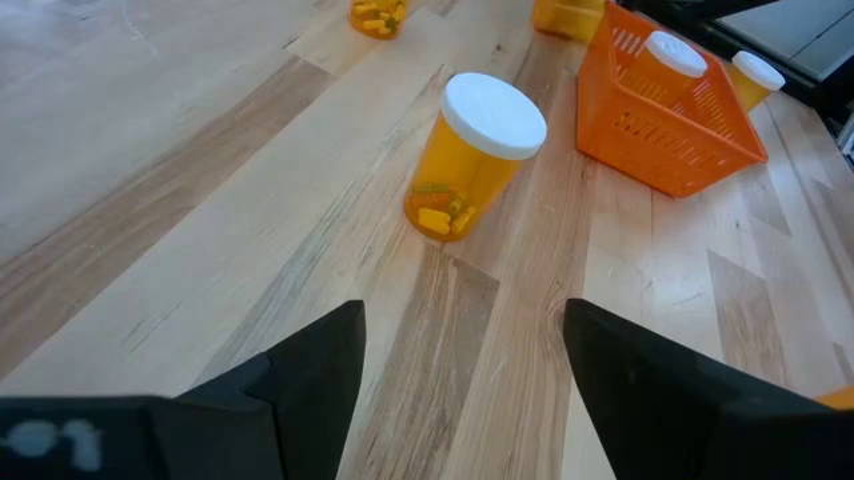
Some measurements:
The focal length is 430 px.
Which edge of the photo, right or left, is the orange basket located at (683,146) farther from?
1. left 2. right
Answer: 1.
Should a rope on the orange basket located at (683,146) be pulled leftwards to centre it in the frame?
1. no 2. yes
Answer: 2.
